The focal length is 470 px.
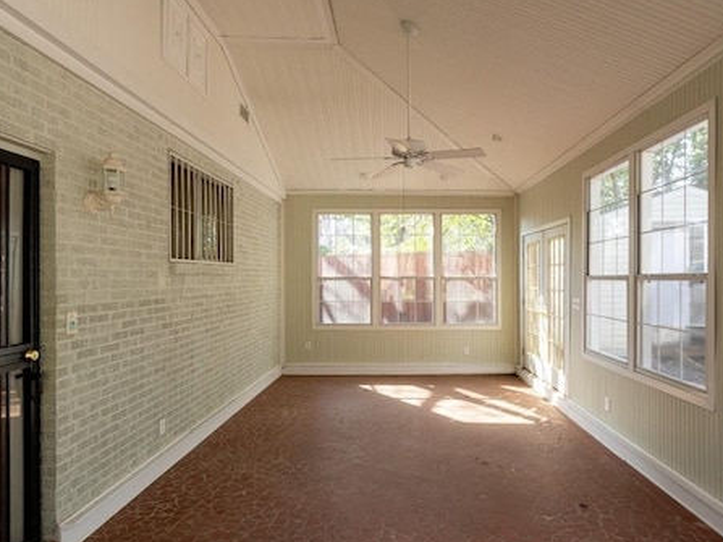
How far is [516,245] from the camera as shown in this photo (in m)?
7.12

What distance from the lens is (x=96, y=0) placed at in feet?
9.61

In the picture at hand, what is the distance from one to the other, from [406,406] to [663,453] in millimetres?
2799

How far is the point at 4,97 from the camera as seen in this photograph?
2356 mm

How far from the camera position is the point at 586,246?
458 centimetres

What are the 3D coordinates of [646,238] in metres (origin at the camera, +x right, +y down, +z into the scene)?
(2.25, -0.25, 3.58)

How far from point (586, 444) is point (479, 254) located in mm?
3681

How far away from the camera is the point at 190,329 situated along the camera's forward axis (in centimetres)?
419

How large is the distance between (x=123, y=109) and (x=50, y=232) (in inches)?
41.8

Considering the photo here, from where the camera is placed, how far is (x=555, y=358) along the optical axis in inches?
217

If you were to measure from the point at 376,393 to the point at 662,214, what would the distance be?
13.0ft

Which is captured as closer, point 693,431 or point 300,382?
point 693,431

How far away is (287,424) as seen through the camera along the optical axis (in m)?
4.88

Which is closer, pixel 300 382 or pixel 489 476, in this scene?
pixel 489 476

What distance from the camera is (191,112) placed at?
421 centimetres

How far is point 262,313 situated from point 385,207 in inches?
97.6

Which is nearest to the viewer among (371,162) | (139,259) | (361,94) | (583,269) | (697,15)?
(697,15)

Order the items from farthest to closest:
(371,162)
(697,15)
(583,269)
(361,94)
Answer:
(371,162) > (361,94) > (583,269) > (697,15)

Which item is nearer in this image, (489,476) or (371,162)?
(489,476)

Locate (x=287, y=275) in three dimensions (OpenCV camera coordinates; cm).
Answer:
(-113, 8, 747)

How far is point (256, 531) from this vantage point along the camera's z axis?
2.82 metres

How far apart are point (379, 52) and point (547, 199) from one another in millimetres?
2708

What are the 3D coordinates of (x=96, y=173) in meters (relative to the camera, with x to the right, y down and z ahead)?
(-1.58, -0.58, 2.99)
